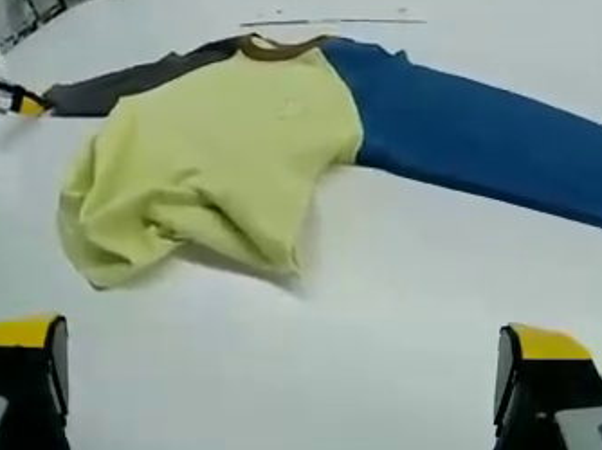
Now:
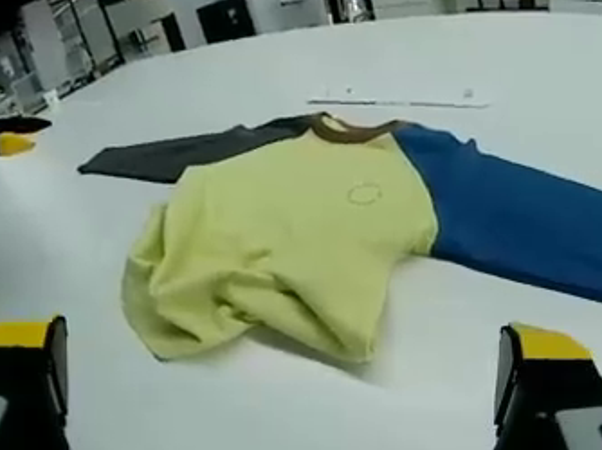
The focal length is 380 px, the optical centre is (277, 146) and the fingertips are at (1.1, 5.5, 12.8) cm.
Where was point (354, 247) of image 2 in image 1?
[278, 160]
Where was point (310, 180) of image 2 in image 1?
[238, 100]
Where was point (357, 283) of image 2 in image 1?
[280, 194]
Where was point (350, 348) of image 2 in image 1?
[272, 257]
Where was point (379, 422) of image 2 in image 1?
[308, 334]
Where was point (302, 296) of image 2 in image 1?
[225, 209]
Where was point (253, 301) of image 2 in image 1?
[179, 218]
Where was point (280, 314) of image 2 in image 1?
[205, 229]
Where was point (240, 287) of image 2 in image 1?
[166, 205]
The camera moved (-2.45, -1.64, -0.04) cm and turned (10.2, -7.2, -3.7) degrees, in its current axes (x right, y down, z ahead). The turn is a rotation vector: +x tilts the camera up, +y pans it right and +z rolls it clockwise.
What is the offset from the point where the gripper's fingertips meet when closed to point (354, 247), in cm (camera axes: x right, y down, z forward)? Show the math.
Same point in image 1: (278, 160)
Lens distortion: too large to triangulate
Estimated depth: about 27.4 cm
Right of the camera: about 5.8 cm
Down from the camera: about 7.6 cm
From the fingertips = (right, down, depth) - fingertips = (5.8, 7.6, 27.4) - (1.1, 5.5, 12.8) = (4.7, 2.1, 14.6) cm
Between the fingers? no
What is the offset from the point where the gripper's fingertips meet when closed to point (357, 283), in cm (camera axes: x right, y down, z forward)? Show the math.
Same point in image 1: (280, 194)
Lens distortion: too large to triangulate
Estimated depth: about 22.4 cm
Right of the camera: about 5.1 cm
Down from the camera: about 8.6 cm
From the fingertips = (right, down, depth) - fingertips = (5.1, 8.6, 22.4) - (1.1, 5.5, 12.8) = (4.0, 3.1, 9.6) cm
Between the fingers? no
